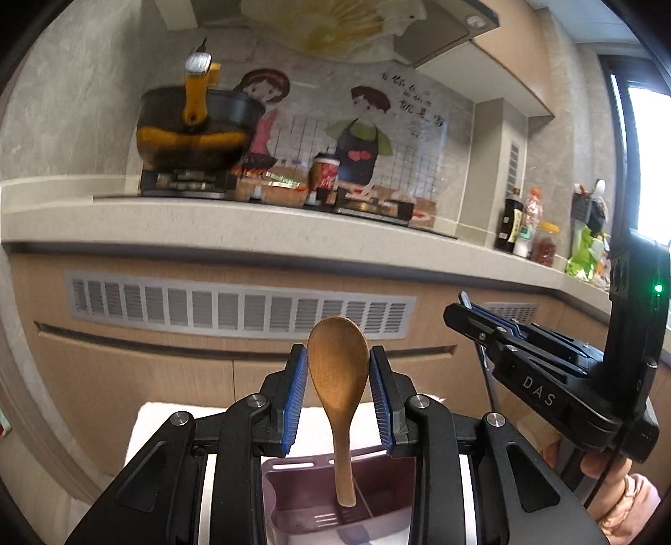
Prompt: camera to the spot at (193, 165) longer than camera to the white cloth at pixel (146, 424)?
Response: Yes

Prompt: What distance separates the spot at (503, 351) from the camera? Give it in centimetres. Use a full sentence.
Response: The distance between the lens and the spot at (503, 351) is 11 cm.

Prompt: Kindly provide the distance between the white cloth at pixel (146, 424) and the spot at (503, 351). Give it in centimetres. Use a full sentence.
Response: The white cloth at pixel (146, 424) and the spot at (503, 351) are 46 cm apart.

